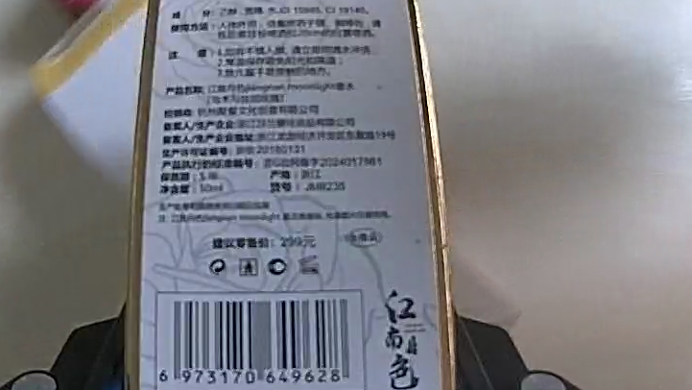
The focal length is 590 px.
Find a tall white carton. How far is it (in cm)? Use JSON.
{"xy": [288, 154], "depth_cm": 8.7}
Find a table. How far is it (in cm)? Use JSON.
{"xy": [576, 163], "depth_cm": 23.6}
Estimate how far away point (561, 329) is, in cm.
21.8
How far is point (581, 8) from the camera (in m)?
0.254
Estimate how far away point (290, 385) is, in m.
0.076
